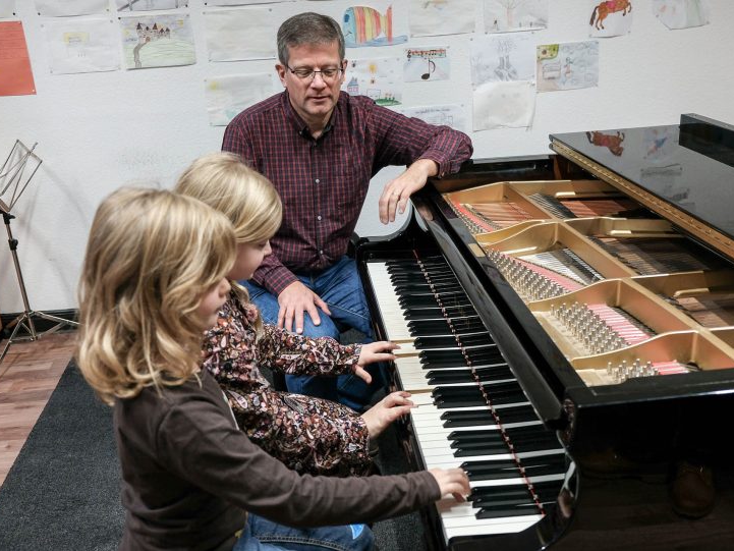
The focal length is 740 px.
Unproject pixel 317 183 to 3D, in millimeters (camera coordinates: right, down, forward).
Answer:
(-190, -348, 2825)

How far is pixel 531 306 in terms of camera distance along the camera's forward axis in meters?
1.79

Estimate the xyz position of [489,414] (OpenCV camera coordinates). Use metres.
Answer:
(0.28, 0.31, 1.67)

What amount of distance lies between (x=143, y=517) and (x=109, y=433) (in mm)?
1936

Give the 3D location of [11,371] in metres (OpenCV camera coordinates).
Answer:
(-1.81, 0.49, 3.79)

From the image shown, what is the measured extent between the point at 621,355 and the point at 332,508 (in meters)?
0.65

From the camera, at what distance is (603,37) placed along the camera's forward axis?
381 cm

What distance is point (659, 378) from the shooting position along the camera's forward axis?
125cm

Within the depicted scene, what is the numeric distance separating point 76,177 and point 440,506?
3.08 metres

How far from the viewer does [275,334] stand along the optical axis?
6.89ft

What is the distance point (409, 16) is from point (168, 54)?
121 centimetres

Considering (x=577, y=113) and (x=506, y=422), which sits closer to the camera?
(x=506, y=422)

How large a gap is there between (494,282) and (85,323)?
90 cm

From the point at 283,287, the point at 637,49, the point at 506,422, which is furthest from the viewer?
the point at 637,49

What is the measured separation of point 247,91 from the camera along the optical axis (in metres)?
3.74

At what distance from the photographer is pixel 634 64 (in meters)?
3.88

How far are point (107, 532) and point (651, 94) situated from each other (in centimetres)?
335

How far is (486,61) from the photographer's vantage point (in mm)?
3796

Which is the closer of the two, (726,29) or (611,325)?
(611,325)

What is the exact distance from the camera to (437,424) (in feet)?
5.51

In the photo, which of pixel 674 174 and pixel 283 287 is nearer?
pixel 674 174

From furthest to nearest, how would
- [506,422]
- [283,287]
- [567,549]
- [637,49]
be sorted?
[637,49]
[283,287]
[506,422]
[567,549]

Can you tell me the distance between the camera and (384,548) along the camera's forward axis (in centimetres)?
248
